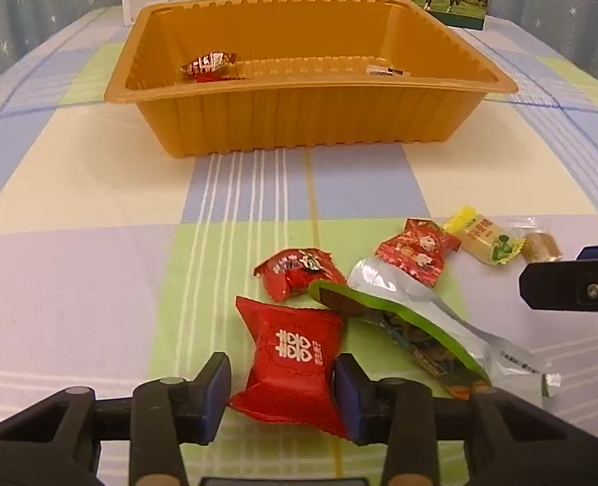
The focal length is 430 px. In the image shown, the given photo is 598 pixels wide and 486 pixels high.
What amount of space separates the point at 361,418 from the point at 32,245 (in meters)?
0.22

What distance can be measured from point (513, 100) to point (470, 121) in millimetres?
98

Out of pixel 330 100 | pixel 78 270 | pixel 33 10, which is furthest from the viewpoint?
pixel 33 10

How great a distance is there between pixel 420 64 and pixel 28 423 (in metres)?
0.40

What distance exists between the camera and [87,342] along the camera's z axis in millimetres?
182

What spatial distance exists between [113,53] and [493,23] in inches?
24.80

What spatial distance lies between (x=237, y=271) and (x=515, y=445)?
171 millimetres

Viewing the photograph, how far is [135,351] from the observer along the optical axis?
0.18 metres

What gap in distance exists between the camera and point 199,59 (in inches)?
14.40

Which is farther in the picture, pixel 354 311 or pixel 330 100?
pixel 330 100

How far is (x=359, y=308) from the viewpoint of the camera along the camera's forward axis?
0.18 meters

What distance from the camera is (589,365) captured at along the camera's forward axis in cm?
18.0

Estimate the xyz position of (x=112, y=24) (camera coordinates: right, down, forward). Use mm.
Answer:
(-282, -338, 553)

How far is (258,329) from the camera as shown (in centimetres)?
16.3

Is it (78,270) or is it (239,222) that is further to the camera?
(239,222)

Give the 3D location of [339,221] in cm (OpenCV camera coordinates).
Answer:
(2.3, -1.3, 25.0)

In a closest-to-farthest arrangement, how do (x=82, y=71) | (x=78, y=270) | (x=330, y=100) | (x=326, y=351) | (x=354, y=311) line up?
1. (x=326, y=351)
2. (x=354, y=311)
3. (x=78, y=270)
4. (x=330, y=100)
5. (x=82, y=71)

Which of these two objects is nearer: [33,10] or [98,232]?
[98,232]

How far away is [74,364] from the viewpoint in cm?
17.3

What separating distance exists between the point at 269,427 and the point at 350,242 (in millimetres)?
114

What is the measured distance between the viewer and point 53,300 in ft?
0.65

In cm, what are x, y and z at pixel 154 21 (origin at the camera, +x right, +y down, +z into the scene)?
(-13.3, -20.9, 34.9)

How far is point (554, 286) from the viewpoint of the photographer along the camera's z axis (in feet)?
0.47
